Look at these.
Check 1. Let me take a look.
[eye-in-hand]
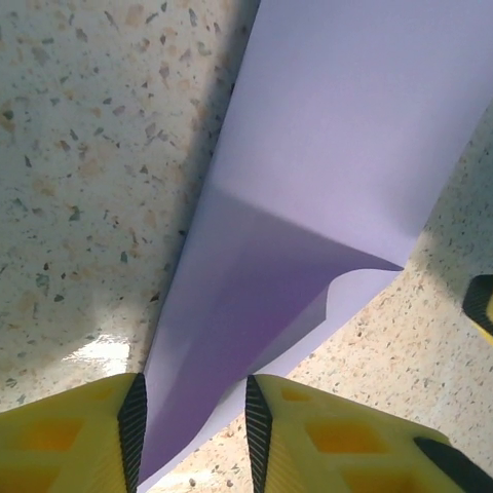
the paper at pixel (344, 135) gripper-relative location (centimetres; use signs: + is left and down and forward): (-4.7, -4.7, 6.2)
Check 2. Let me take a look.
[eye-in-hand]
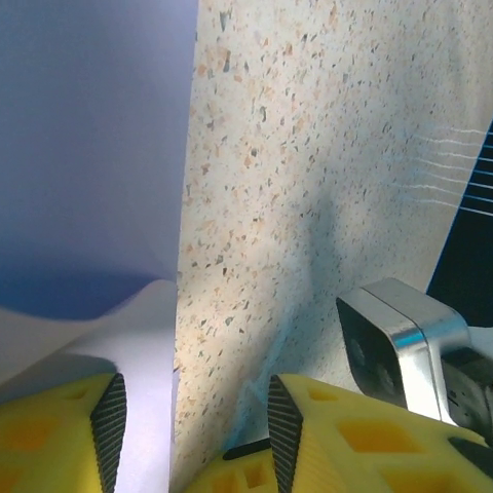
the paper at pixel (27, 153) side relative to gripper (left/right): left
